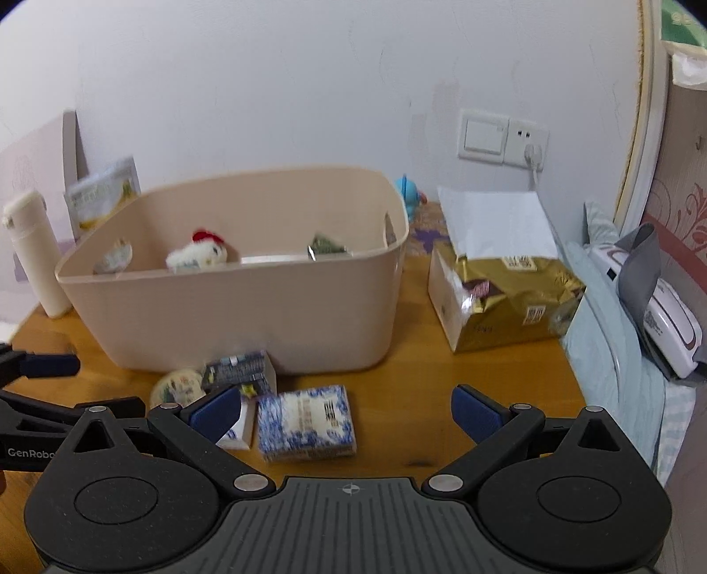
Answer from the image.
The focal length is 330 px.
Operator: Work out how far point (258, 137) is from the camera's viewpoint. Answer in millimetres. Digits only.
Robot: 499
Operator: How far is point (247, 453) from where the picture was taken? Answer in millimetres. Digits only.
Robot: 210
Operator: If I'm looking through this camera, how far away is point (599, 163)? Answer in millimetres. Digits only.
Robot: 464
Operator: Looking at this photo, what's the depth of point (376, 444)? Answer in millimetres. Digits only.
Robot: 216
Operator: does point (163, 217) exceed 100 millimeters in distance from the camera
True or false?
Robot: true
Operator: is point (526, 213) behind point (479, 434) depth-wise
True or false?
Robot: true
